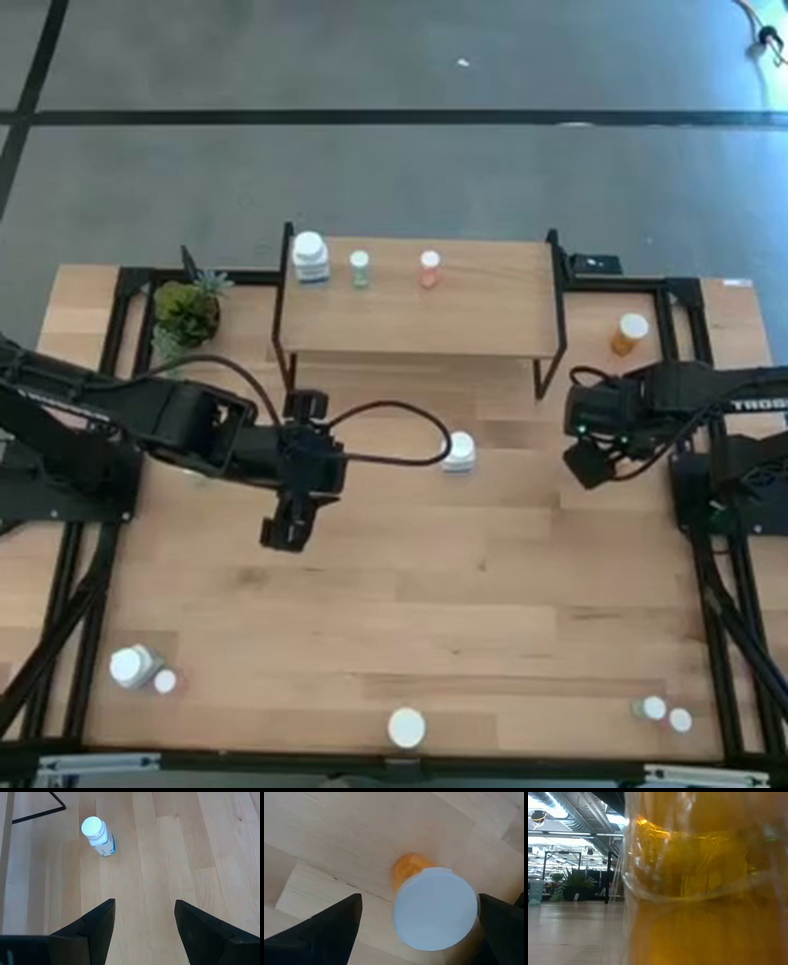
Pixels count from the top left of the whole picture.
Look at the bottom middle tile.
> Tell me if the orange bottle at [432, 904] is wider than 2 cm.
Yes.
